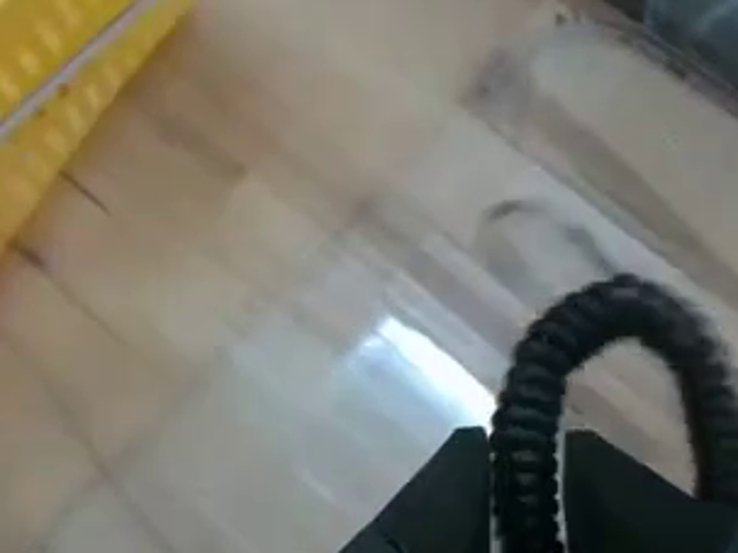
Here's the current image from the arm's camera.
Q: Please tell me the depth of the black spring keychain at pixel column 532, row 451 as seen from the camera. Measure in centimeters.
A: I'd estimate 9.5 cm.
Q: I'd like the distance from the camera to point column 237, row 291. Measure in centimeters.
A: It's 19.3 cm away.
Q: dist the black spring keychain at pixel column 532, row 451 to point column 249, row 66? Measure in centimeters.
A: Looks like 15.0 cm.
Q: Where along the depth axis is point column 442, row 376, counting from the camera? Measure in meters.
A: 0.179 m or so.
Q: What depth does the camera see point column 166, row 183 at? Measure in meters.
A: It's about 0.205 m away.
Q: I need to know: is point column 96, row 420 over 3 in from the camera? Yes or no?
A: Yes
